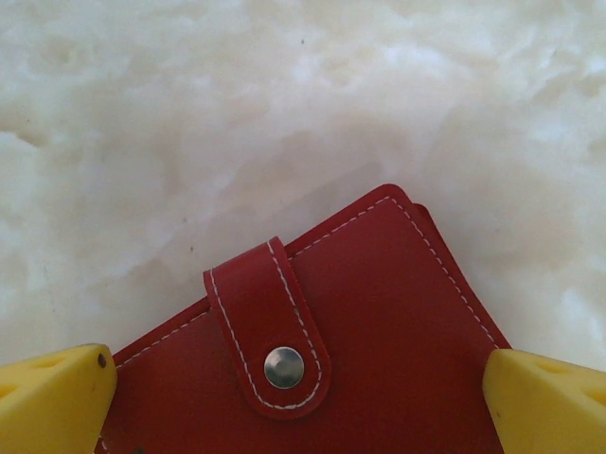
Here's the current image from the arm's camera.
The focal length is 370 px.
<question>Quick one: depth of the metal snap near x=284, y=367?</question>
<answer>I'd say 9.2 cm.</answer>
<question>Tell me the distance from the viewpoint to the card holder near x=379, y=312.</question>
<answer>It's roughly 9.7 cm from the lens.</answer>
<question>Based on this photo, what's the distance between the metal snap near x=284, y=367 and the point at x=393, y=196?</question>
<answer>5.3 cm or so.</answer>
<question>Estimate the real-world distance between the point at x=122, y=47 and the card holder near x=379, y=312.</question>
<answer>That's roughly 11.1 cm.</answer>
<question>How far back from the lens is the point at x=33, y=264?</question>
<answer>It's roughly 10.9 cm from the lens.</answer>
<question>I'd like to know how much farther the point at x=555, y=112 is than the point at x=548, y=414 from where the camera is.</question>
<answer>By about 4.4 cm.</answer>
